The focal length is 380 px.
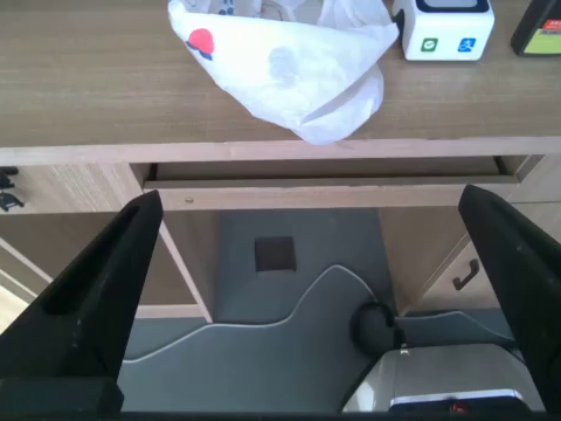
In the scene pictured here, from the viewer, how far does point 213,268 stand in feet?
3.419

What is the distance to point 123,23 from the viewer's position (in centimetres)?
53.5

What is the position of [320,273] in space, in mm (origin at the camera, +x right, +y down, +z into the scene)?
(117, 182, 1095)

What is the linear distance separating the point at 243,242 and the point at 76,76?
73.5cm

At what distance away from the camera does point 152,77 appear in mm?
470

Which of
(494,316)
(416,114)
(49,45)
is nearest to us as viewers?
(416,114)

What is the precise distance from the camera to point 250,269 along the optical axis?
109.7cm

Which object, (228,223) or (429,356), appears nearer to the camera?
(429,356)

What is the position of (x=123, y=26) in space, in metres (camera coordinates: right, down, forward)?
(-0.218, -0.255, 0.531)

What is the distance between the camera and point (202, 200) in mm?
529

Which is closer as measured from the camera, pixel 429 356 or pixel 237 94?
pixel 237 94

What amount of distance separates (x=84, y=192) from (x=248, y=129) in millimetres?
243

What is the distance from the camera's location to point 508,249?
0.343ft

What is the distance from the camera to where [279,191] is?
20.34 inches

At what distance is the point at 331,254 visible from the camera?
1127 millimetres

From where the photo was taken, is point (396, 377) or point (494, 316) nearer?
point (396, 377)

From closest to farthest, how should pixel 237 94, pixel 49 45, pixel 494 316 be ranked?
pixel 237 94
pixel 49 45
pixel 494 316

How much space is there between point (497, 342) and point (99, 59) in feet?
3.602

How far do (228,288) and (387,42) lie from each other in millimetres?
801

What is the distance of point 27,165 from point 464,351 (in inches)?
32.40

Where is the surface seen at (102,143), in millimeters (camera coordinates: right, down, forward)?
(-190, -71, 407)

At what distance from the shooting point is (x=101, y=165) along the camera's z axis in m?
0.454

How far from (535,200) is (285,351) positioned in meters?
0.666
